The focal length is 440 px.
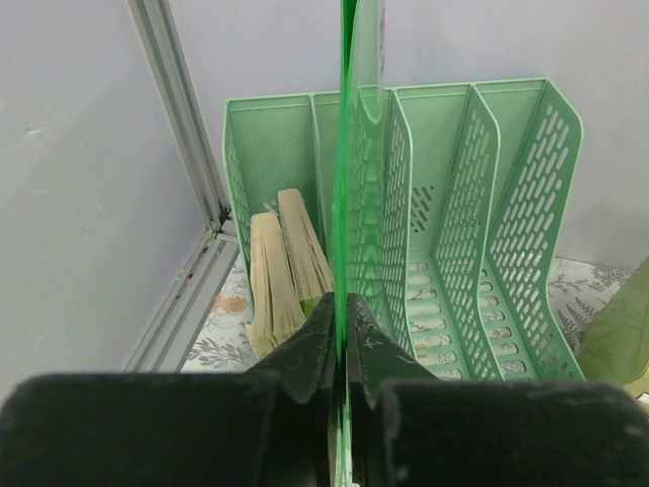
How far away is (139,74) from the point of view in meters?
0.500

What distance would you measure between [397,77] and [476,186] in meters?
0.152

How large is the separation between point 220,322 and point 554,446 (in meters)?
0.572

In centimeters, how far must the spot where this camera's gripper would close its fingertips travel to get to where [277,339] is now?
20.5

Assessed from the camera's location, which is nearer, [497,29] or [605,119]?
[497,29]

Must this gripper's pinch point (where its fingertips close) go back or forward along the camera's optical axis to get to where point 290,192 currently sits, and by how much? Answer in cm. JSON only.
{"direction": "forward", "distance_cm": 28.5}

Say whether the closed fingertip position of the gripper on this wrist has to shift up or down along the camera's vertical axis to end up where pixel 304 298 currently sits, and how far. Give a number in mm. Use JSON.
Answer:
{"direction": "down", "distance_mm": 24}

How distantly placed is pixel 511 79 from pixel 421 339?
31.6 cm

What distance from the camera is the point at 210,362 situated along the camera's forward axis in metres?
0.539

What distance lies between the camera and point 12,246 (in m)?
0.388

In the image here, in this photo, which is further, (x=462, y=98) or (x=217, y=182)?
(x=217, y=182)

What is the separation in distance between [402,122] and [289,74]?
18.7cm

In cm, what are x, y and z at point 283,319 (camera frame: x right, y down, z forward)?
(-3.2, 5.9, 34.3)

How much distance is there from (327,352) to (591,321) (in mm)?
546

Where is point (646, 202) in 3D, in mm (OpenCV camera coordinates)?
(398, -51, 511)

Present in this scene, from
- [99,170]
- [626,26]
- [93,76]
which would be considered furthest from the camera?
[99,170]

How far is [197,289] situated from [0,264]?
273 millimetres

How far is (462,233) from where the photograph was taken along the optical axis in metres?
0.487

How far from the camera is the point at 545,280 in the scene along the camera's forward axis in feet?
1.527

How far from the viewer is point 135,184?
1.738 feet

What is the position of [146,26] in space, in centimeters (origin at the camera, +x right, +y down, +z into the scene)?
(-19.3, -23.5, 48.5)

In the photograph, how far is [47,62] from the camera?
0.387 metres

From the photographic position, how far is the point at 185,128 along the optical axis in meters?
0.584

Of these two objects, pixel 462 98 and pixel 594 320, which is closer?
pixel 462 98

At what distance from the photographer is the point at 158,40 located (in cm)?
49.5

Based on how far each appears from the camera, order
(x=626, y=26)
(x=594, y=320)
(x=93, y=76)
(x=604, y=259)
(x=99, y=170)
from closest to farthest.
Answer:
(x=626, y=26) → (x=93, y=76) → (x=99, y=170) → (x=594, y=320) → (x=604, y=259)

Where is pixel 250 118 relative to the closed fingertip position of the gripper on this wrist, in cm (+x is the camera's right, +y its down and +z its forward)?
(-7.7, -14.1, 27.7)
